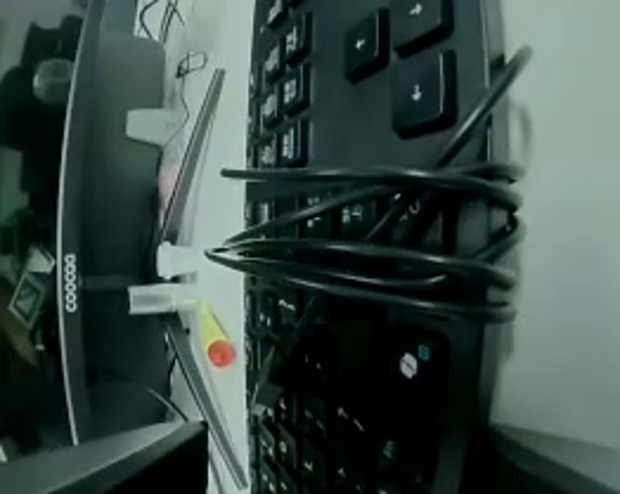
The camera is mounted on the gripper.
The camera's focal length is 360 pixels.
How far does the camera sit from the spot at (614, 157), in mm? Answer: Approx. 67 mm
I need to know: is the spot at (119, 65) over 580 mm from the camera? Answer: Nope
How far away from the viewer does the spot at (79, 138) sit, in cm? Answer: Approx. 26.2 cm
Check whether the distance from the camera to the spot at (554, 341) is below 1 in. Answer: Nope
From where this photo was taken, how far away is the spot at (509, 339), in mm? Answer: Approx. 91 mm
